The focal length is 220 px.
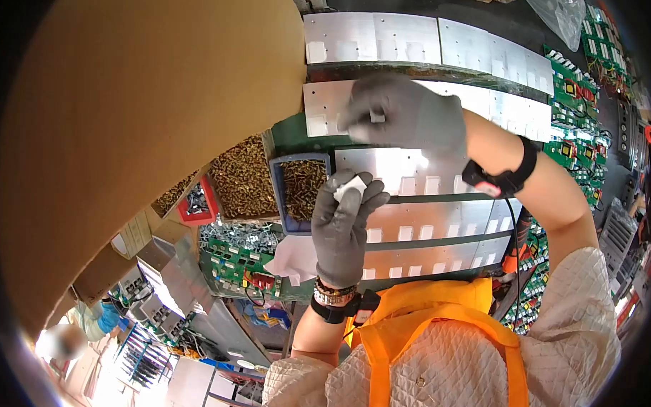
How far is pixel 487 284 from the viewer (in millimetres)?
429

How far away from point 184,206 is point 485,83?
0.647m

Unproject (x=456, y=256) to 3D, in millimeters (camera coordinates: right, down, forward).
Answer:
(297, 124, 424)

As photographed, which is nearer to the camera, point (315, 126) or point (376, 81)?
point (376, 81)

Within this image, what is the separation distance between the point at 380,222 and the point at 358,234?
22.5cm

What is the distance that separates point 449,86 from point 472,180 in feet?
0.536

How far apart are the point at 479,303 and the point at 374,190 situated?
0.389m

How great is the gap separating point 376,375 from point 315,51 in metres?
0.425

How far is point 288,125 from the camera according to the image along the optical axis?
353 millimetres

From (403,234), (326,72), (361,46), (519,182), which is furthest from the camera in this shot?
(403,234)

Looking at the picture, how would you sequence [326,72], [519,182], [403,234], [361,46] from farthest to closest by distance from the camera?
[403,234], [326,72], [361,46], [519,182]

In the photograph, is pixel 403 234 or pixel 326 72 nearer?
pixel 326 72

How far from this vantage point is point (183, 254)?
474 millimetres

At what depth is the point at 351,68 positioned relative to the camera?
0.989ft

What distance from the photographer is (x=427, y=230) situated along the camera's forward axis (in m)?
0.398

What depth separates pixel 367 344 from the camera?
235 millimetres

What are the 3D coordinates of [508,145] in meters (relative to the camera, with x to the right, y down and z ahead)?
(0.182, -0.056, 0.157)

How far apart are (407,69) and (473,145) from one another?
20.8 cm

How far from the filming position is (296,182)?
0.385 meters

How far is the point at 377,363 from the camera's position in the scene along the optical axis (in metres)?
0.195

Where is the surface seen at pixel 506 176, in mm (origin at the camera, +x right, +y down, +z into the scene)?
(196, -27, 177)

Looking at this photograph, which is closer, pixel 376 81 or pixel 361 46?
pixel 376 81

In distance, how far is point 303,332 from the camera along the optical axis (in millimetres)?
337
